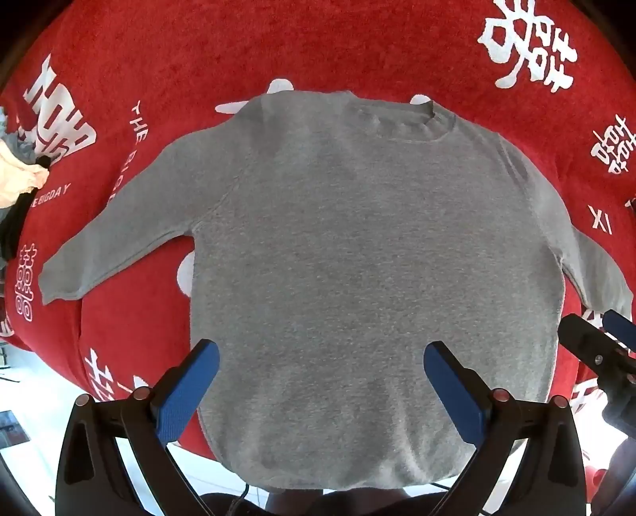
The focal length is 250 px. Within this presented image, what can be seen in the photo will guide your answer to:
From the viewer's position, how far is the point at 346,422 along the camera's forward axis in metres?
0.150

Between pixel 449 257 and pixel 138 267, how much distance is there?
31.5 centimetres

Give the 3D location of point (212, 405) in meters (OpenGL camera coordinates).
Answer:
(-0.081, -0.103, -0.152)

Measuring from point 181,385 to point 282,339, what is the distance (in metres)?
0.102

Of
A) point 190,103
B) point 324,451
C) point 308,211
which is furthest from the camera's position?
point 190,103

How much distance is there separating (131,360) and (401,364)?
0.280 meters

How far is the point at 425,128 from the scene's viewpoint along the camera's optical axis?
21.9 cm

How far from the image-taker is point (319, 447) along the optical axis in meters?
0.147

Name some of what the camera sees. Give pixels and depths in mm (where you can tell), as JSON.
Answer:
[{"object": "red cloth", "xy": [191, 52]}, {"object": "grey sweater", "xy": [350, 270], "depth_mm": 183}]

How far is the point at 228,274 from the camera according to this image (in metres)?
0.185

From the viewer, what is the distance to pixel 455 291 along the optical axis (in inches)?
7.07

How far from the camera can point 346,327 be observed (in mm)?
171

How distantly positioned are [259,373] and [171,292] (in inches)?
5.00

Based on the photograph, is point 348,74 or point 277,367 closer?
point 277,367

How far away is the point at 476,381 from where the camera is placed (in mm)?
67

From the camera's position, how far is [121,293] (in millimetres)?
219

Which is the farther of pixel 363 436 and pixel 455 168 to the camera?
pixel 455 168

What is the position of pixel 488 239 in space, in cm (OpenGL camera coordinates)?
(15.9, 2.8, -18.8)
